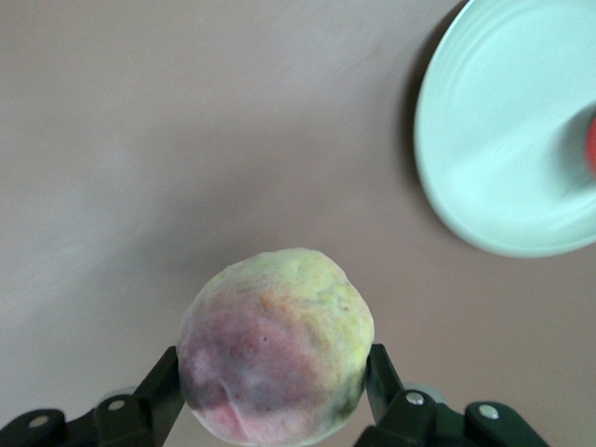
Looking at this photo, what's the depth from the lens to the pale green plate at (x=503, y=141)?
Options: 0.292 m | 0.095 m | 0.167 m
0.292 m
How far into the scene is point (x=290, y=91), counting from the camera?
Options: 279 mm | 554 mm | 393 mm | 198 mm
279 mm
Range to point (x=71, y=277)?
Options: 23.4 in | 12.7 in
12.7 in
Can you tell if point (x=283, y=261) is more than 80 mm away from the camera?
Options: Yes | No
Yes
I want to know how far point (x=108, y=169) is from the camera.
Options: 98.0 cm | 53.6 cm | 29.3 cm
29.3 cm
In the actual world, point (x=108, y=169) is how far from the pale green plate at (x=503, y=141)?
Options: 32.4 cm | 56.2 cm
32.4 cm
